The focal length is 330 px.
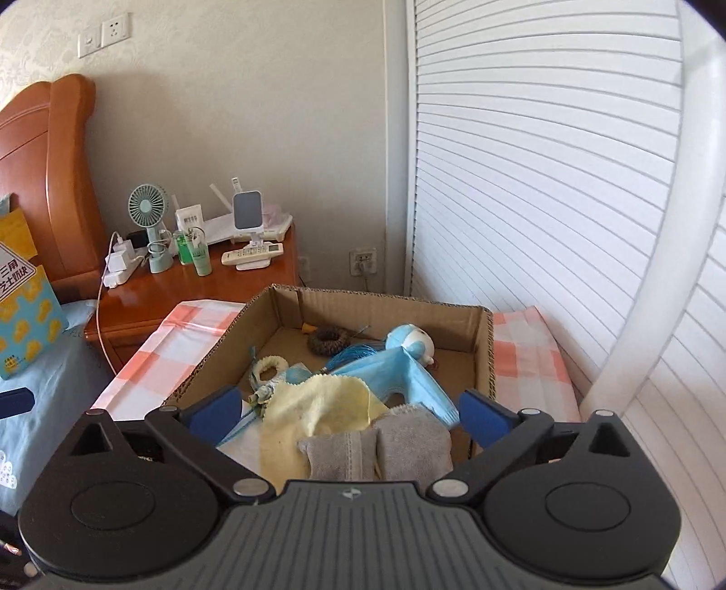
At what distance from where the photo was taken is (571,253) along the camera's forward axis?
347mm

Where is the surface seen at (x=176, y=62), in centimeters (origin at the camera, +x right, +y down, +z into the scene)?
(-44.9, -64.5, 60.7)

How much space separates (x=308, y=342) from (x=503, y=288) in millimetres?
346

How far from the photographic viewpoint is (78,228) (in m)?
0.600

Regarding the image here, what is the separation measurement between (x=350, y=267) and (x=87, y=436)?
3.344 feet

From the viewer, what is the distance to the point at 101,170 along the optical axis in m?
0.711

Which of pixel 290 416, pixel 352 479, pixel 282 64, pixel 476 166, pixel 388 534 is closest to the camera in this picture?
pixel 388 534

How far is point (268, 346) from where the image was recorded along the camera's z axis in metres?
0.392

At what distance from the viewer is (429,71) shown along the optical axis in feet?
2.002

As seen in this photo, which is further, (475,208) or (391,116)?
(391,116)

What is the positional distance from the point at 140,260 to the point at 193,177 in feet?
0.878

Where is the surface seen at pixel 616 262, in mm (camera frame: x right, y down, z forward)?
(283, -53, 274)

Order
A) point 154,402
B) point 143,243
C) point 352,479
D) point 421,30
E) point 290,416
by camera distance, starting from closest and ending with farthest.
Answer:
point 352,479 < point 290,416 < point 154,402 < point 421,30 < point 143,243

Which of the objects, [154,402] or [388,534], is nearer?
[388,534]

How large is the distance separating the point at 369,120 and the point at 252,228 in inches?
17.43

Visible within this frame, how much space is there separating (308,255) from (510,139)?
0.712 m

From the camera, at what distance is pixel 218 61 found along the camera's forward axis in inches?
25.11

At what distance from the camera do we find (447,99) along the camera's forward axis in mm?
574

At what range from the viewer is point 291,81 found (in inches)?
27.95

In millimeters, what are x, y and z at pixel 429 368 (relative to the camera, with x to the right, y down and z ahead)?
(84, 60, 350)

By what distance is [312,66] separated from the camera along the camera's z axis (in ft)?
2.280

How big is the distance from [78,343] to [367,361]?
2.166 feet
